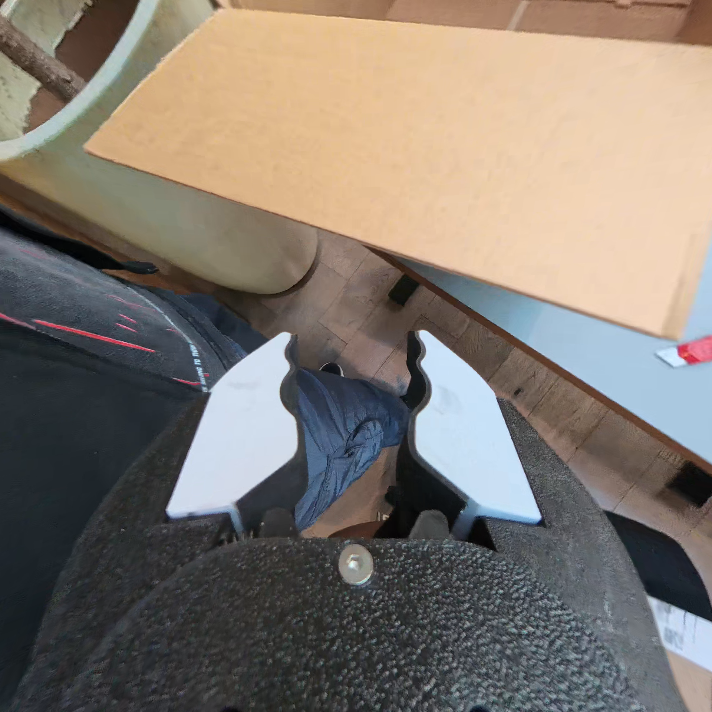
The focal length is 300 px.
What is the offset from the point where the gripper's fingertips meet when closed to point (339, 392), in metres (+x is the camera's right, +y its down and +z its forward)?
(-0.032, 0.080, 0.438)

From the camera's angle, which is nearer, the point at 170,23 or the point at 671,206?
the point at 671,206

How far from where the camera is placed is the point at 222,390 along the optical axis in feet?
0.300

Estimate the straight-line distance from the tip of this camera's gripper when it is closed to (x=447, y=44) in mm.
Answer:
231

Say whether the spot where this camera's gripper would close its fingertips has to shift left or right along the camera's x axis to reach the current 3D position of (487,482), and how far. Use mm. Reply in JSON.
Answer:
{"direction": "right", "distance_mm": 30}

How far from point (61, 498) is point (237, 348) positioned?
29.3 centimetres

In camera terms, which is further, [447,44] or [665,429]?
[665,429]

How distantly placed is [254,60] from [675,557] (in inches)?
31.79

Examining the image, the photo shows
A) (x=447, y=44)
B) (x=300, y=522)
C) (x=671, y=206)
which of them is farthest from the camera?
(x=300, y=522)

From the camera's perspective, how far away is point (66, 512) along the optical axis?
0.145 metres

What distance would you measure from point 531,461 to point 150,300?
13.08 inches

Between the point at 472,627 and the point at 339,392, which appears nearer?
the point at 472,627

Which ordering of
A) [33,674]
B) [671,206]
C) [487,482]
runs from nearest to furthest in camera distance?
[33,674] < [487,482] < [671,206]

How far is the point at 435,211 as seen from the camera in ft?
0.530

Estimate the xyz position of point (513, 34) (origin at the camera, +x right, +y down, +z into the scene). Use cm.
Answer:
(10.7, -21.8, 20.3)

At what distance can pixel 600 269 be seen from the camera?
0.442ft

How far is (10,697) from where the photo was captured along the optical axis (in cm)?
10.8

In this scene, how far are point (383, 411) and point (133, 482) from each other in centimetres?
68.3

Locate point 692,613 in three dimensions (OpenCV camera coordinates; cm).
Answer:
(45.9, 35.2, 40.8)

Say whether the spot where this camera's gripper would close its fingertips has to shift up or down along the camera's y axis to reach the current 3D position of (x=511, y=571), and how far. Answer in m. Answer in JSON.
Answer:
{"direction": "down", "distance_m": 0.045}

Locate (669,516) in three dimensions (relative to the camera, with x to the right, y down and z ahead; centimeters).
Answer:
(90.1, 46.1, 85.7)

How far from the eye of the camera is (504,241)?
0.487ft

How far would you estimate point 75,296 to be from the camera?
208 millimetres

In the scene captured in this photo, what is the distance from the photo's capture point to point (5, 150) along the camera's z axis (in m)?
0.518

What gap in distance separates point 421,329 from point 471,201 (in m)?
0.984

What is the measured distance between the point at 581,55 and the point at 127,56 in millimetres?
639

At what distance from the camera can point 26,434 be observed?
0.148 m
